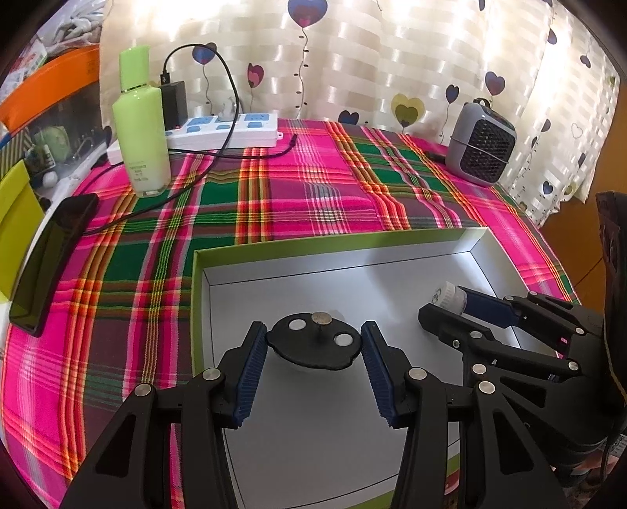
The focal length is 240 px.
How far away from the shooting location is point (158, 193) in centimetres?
19.9

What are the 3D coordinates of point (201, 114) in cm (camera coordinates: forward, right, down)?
(35.7, -21.3, -29.0)

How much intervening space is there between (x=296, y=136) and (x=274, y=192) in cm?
14.7

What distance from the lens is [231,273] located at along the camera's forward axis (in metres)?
0.143

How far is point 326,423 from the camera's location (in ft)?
0.357

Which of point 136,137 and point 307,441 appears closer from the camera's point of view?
point 307,441

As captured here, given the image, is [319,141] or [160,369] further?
[319,141]

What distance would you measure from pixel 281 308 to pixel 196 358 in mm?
65

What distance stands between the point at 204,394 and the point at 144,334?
0.093m

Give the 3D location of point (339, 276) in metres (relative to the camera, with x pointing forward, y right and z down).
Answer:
(0.167, 0.019, 0.007)

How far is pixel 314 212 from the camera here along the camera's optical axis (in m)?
0.207

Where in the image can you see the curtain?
[353,59]

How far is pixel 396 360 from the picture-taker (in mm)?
83

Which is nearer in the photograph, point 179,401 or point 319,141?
point 179,401

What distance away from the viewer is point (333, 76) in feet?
1.060

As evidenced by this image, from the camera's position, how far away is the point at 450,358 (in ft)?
0.456

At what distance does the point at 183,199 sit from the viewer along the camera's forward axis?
0.654ft

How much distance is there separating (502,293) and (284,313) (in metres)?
0.193

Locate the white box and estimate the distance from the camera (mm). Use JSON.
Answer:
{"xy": [392, 274], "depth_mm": 175}
